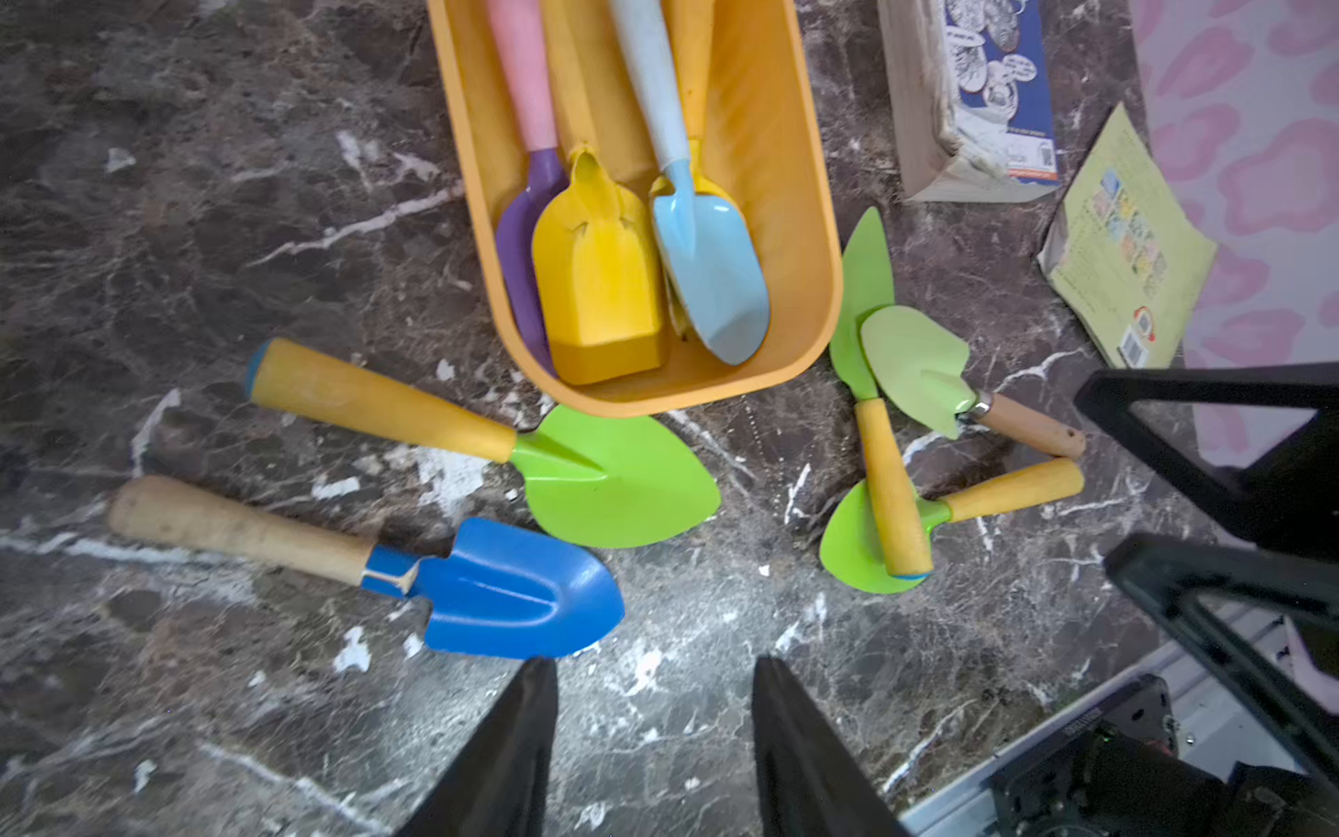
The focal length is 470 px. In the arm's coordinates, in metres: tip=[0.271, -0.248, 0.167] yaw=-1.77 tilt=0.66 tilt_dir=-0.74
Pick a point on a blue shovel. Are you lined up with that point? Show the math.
Blue shovel: pixel (507, 586)
Spot straight below the gripper: (546, 550)
Gap right in the picture ≈ -0.018 m
Gap up in the picture ≈ -0.016 m
Picture right, in the arm's axes = (cos(yaw), sin(yaw)) = (cos(-1.77), sin(-1.77)) = (-0.198, -0.980)
Picture up, in the arm's axes = (-sin(yaw), cos(yaw)) = (0.980, -0.198)
Move = gap right · picture right + gap up · picture up = -0.018 · (-0.198, -0.980) + (-0.016) · (0.980, -0.198) = (-0.012, 0.021) m
Target = tip + move = (0.271, -0.248) + (-0.012, 0.021) = (0.259, -0.227) m
Distance to move = √((-0.012)² + 0.021²) = 0.024 m
Lined up (within 0.02 m)? 0.024 ≥ 0.02, so no
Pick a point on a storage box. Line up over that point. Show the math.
Storage box: pixel (798, 182)
Spot straight below the gripper: (546, 550)
Gap right in the picture ≈ 0.111 m
Gap up in the picture ≈ 0.169 m
Picture right, in the arm's axes = (cos(yaw), sin(yaw)) = (cos(-1.77), sin(-1.77)) = (-0.198, -0.980)
Picture up, in the arm's axes = (-sin(yaw), cos(yaw)) = (0.980, -0.198)
Move = gap right · picture right + gap up · picture up = 0.111 · (-0.198, -0.980) + 0.169 · (0.980, -0.198) = (0.144, -0.142) m
Target = tip + move = (0.271, -0.248) + (0.144, -0.142) = (0.415, -0.390) m
Distance to move = √(0.144² + (-0.142)²) = 0.202 m
Lined up before the move (within 0.02 m)? 0.202 ≥ 0.02, so no
